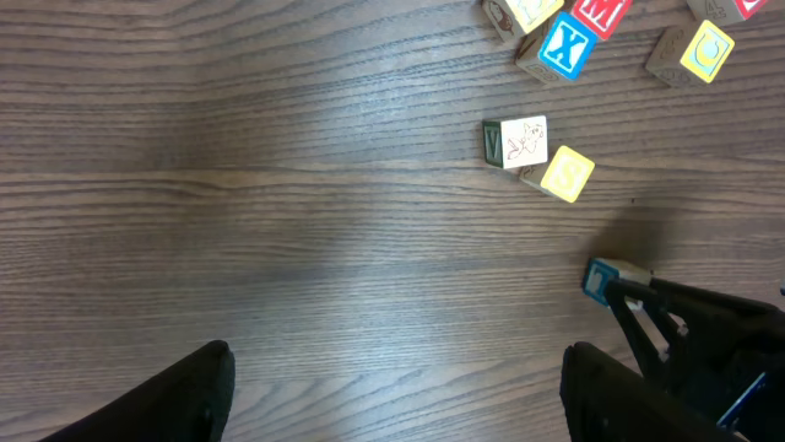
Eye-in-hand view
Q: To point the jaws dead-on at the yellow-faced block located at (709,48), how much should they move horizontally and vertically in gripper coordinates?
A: right by 203mm / up by 61mm
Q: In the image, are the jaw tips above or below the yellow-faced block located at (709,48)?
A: below
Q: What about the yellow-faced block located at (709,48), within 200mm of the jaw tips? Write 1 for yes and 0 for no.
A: 0
